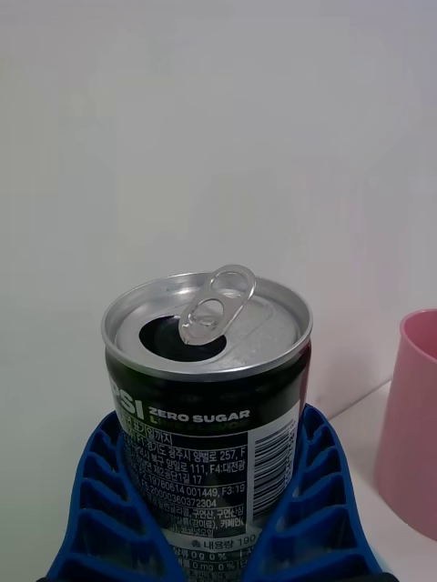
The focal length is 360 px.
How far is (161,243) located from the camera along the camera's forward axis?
305 mm

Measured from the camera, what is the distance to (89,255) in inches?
10.81

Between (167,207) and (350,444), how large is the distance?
17.77 inches

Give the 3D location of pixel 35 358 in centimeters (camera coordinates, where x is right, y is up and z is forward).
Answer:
(-14.1, -5.1, 27.5)

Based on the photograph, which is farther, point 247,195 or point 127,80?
point 247,195

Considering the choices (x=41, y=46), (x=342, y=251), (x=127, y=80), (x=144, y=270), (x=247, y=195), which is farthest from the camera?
(x=342, y=251)

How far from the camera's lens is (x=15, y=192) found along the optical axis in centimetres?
23.5

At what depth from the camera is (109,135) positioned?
25.6cm

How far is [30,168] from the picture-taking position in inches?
9.27

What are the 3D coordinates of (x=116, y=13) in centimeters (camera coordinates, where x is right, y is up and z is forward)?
(-6.7, 18.7, 23.6)

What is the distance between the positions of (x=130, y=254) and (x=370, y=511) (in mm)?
424

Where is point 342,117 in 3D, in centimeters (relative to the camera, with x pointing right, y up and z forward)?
(13.3, 18.6, 37.6)

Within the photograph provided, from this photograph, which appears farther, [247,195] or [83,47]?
[247,195]

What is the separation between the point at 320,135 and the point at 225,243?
0.154 m

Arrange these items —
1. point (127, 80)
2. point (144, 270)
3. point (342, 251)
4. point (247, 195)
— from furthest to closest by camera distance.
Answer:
point (342, 251)
point (247, 195)
point (144, 270)
point (127, 80)

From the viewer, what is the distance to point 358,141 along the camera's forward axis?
40.0 cm

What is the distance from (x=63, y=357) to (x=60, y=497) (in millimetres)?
145

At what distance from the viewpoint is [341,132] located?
0.382m

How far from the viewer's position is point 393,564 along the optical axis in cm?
38.3

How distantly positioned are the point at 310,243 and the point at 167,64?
23.3 centimetres

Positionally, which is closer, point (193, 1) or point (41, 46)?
point (41, 46)

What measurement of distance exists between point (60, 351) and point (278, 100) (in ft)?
0.954

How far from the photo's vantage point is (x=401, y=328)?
40.3 cm
